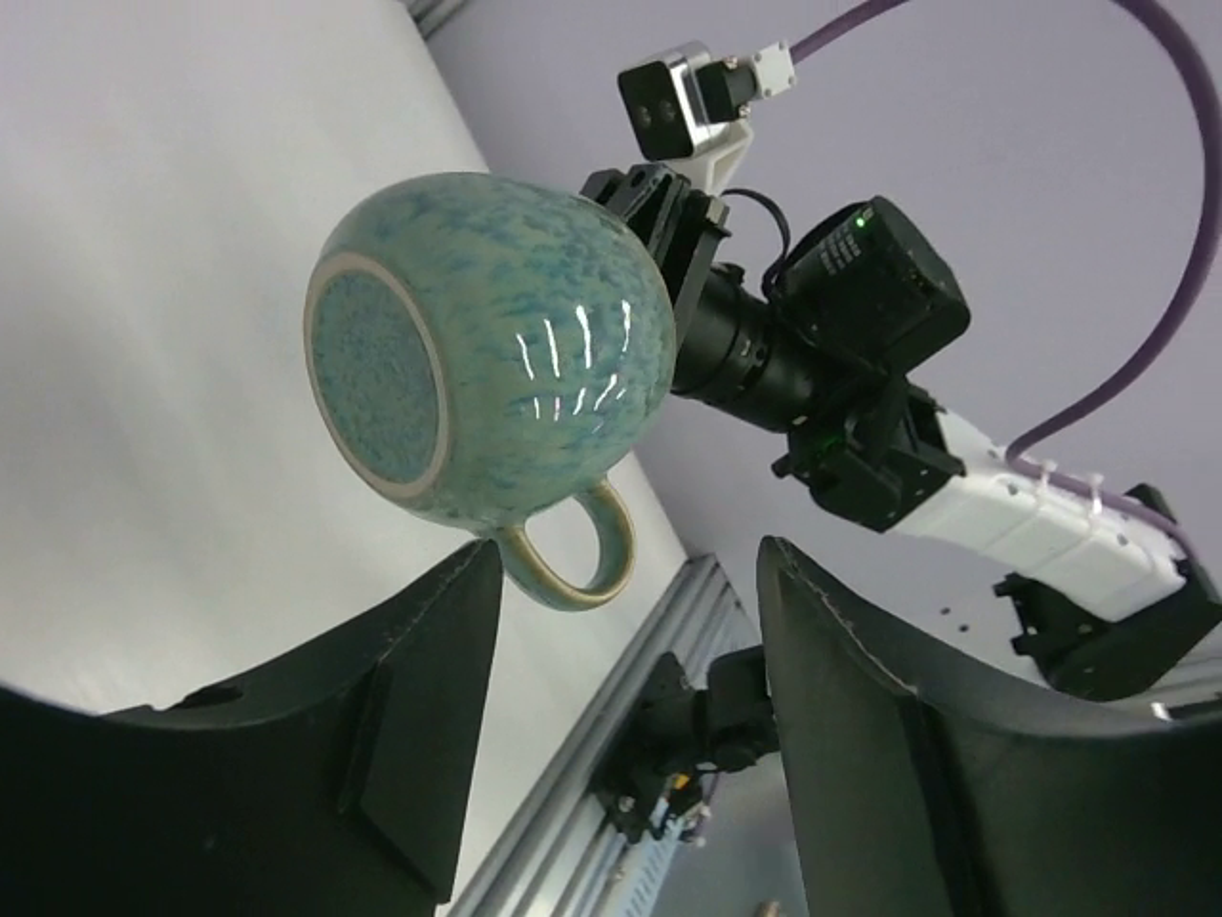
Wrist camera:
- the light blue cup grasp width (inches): 4.2
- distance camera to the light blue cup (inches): 7.4
